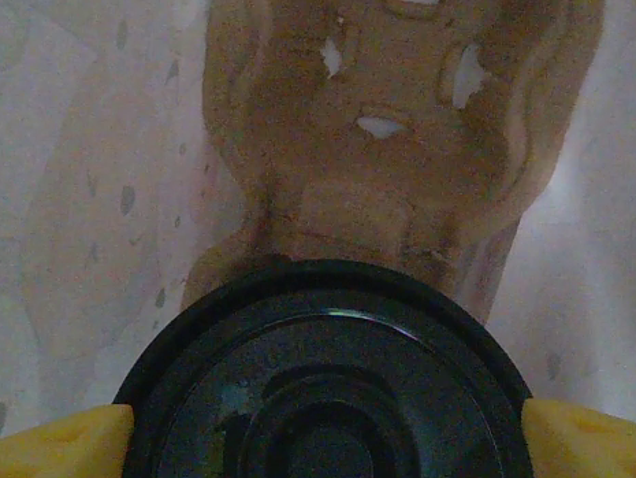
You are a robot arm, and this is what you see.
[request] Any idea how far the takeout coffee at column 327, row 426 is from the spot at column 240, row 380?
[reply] 1.6cm
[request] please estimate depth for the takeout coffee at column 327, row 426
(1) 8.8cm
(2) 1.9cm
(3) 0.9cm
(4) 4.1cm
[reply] (1) 8.8cm
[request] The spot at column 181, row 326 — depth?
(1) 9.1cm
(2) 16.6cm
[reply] (1) 9.1cm
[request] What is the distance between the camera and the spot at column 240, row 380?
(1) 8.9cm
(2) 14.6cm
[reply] (1) 8.9cm
